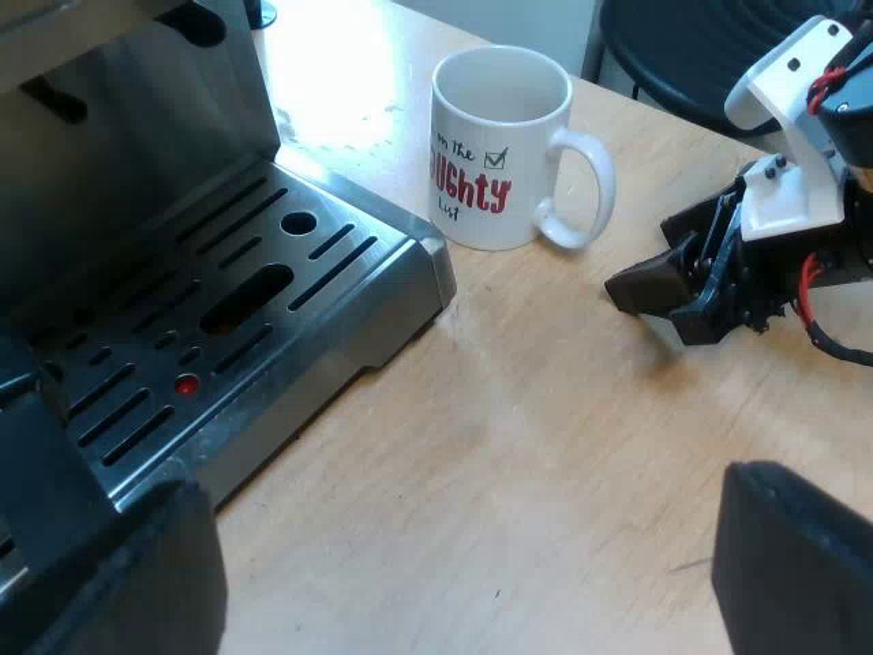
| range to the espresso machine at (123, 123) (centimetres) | 38.5 |
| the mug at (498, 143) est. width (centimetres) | 9.9 |
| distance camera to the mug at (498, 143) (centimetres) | 44.7 |
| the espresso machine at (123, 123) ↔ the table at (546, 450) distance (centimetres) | 25.5 |
